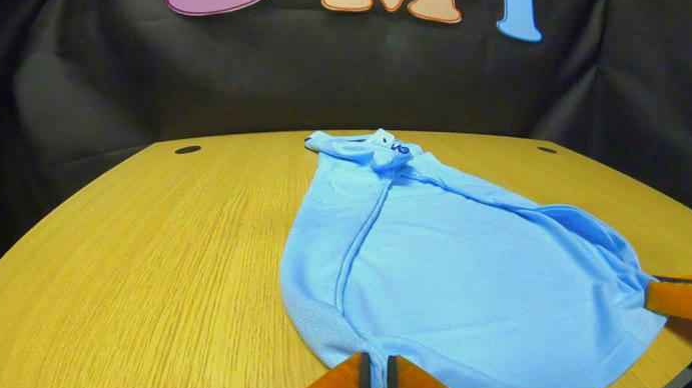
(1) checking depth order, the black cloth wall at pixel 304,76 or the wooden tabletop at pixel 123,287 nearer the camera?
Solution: wooden tabletop
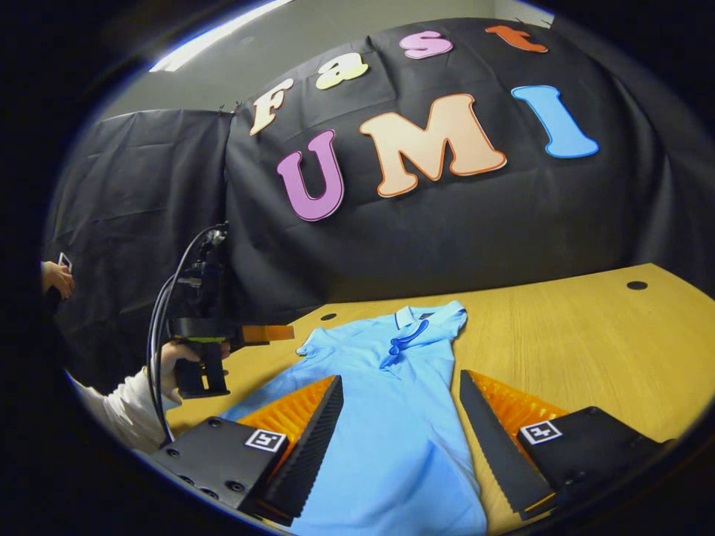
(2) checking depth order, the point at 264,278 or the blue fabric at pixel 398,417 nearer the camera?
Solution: blue fabric at pixel 398,417
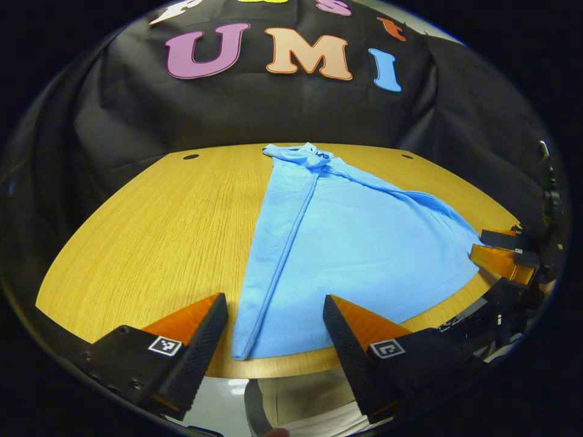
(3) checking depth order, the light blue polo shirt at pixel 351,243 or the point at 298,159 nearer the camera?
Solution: light blue polo shirt at pixel 351,243
